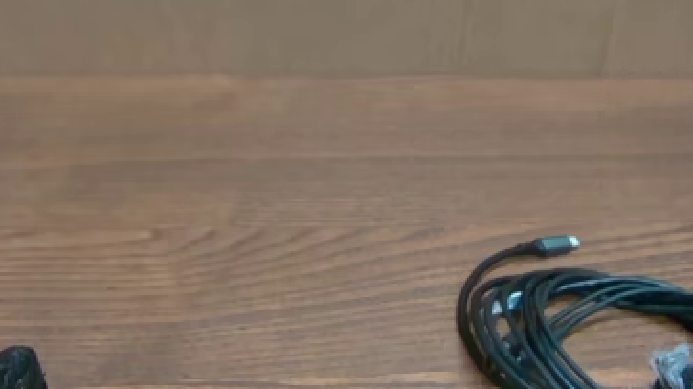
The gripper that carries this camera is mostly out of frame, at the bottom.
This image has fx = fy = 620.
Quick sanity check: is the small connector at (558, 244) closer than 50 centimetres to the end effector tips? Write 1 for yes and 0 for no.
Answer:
1
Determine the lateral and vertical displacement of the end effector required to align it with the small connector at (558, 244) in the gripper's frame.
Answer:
right 12.5 centimetres; down 13.7 centimetres
